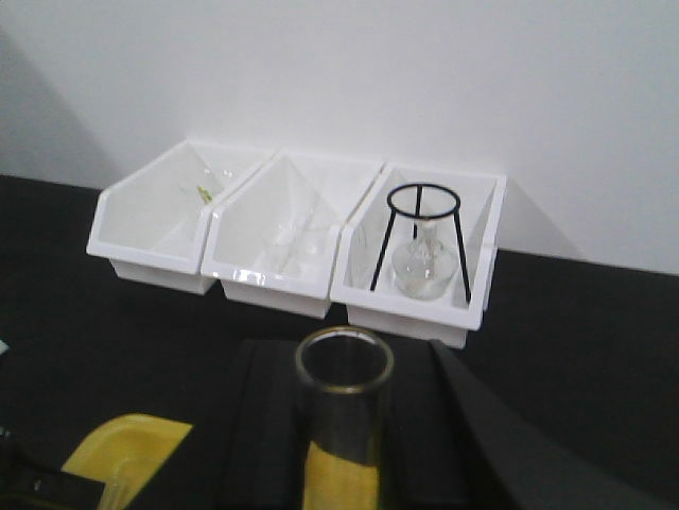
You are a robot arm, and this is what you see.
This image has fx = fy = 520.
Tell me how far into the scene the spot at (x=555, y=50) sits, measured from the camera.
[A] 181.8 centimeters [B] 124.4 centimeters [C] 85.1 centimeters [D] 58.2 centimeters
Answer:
D
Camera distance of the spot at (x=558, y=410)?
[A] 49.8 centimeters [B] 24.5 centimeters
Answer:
A
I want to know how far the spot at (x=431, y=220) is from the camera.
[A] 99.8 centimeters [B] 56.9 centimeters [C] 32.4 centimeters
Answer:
B
